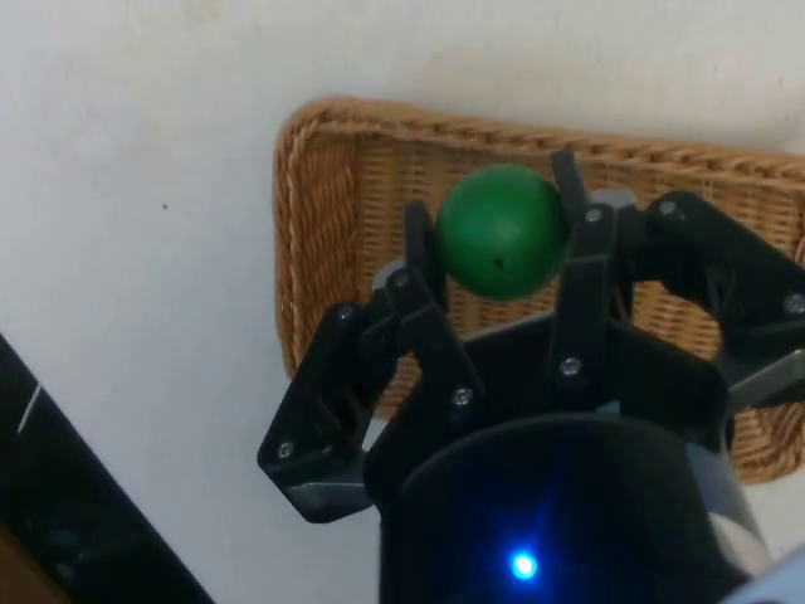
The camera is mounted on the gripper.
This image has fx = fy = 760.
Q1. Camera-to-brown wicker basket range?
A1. 16.0 in

